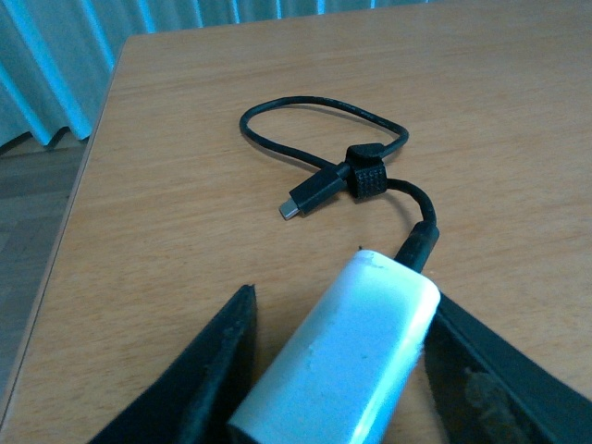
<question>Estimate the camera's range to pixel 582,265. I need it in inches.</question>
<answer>5.0</answer>
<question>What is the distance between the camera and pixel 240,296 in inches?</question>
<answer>3.7</answer>
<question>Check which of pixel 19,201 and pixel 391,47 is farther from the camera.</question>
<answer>pixel 19,201</answer>
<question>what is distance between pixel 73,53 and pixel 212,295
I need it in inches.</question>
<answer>46.9</answer>
